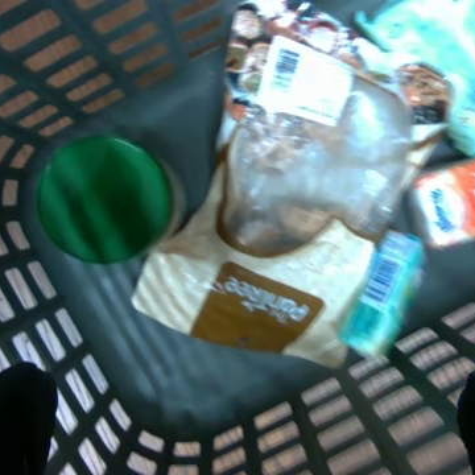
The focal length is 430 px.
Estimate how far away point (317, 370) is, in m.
0.31
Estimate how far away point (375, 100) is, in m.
0.26
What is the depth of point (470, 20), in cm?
28.7
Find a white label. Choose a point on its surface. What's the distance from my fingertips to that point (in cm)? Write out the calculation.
Where the fingertips would meet: at (249, 390), depth ≈ 9.5 cm
White label: at (306, 81), depth ≈ 25.2 cm
Ahead = object depth - fingertip depth = 25.2 - 9.5 = 15.7 cm
Right of the fingertips ≈ 3.2 cm
Down from the fingertips ≈ -12.6 cm
Total distance = √(ahead² + right² + down²) = √(15.7² + 3.2² + (-12.6)²) = 20.4 cm
